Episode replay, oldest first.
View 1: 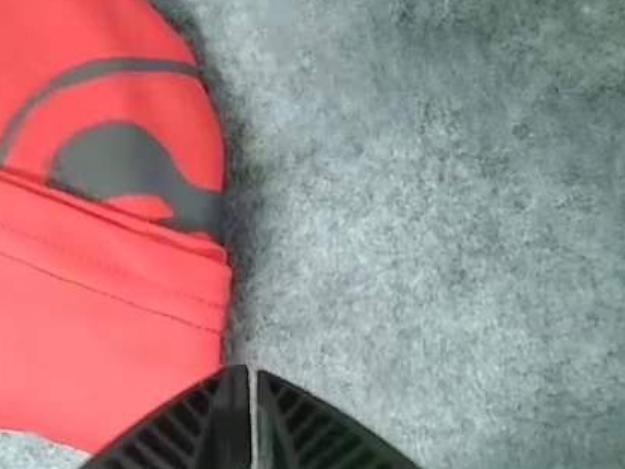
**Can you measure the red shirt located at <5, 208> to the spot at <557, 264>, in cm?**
17.1 cm

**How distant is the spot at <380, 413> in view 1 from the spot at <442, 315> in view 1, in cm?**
4.2 cm

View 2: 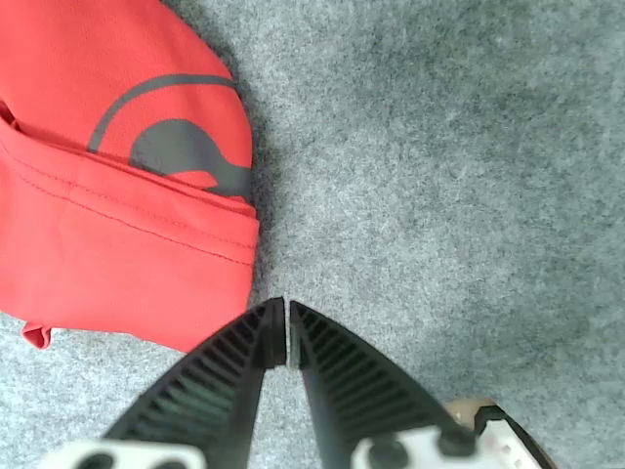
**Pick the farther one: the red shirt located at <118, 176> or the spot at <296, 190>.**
The spot at <296, 190>

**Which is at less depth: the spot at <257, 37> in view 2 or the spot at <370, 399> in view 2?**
The spot at <370, 399> in view 2

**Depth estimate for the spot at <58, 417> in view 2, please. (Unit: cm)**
26.4 cm

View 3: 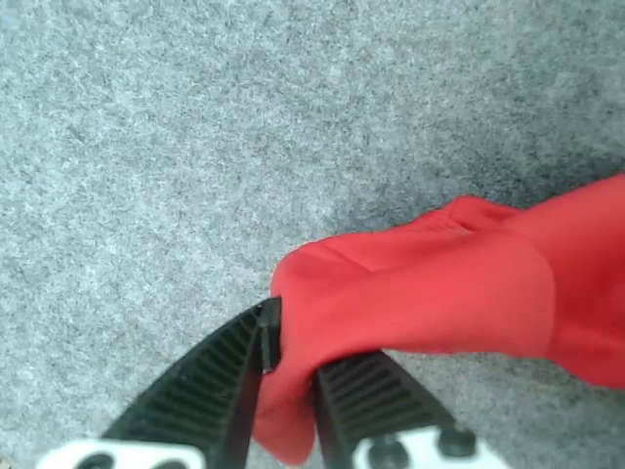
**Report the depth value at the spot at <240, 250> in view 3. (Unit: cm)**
19.8 cm

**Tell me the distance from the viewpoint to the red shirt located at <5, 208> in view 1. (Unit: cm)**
17.9 cm

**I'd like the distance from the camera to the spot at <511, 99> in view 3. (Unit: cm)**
18.0 cm

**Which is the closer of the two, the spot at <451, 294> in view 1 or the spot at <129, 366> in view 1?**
The spot at <129, 366> in view 1

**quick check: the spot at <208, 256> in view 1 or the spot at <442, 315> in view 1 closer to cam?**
The spot at <208, 256> in view 1

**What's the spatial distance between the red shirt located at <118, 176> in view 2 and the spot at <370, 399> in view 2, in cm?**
12.9 cm

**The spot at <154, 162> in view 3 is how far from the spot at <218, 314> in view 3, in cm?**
7.5 cm

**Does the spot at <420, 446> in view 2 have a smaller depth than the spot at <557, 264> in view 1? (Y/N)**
Y

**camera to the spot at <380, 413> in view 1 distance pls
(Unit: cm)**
24.0 cm

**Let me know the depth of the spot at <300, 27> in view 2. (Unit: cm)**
20.0 cm

